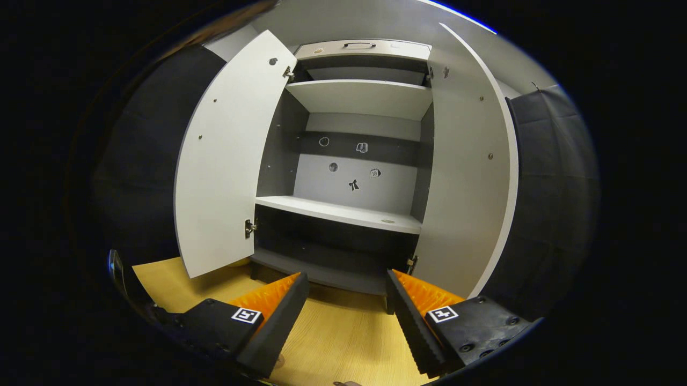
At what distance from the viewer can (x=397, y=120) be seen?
2.002 feet

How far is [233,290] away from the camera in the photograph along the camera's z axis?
1.410 ft

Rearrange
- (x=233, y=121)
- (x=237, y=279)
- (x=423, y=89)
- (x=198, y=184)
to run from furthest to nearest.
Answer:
1. (x=237, y=279)
2. (x=423, y=89)
3. (x=233, y=121)
4. (x=198, y=184)

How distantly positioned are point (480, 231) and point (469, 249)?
3.4 centimetres

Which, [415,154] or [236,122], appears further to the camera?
[415,154]

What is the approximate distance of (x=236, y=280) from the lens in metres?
0.493

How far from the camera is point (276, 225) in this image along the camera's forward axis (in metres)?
0.630

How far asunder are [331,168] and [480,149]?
0.575 meters

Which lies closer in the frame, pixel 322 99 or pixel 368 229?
pixel 322 99

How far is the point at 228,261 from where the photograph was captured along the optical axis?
37.1 centimetres

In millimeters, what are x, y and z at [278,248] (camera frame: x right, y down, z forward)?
(-252, 223, 596)

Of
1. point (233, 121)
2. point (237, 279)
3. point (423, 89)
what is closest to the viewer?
point (233, 121)

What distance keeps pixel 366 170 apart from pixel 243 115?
1.588 ft

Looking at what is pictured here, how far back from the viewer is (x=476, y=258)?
0.492ft

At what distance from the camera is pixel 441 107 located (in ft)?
0.954

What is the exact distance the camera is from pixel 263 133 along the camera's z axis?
43.4 centimetres

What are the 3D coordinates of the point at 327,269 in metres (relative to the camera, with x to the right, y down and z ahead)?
(-0.058, 0.274, 0.520)

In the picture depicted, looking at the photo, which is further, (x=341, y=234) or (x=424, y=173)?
(x=341, y=234)

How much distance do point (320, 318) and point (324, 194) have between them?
52.8cm

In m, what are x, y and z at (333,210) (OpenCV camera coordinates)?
(-0.034, 0.044, 0.500)

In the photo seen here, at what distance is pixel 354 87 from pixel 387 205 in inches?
19.57

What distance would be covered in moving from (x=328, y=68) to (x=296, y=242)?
0.838 m

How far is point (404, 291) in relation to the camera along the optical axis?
101 mm
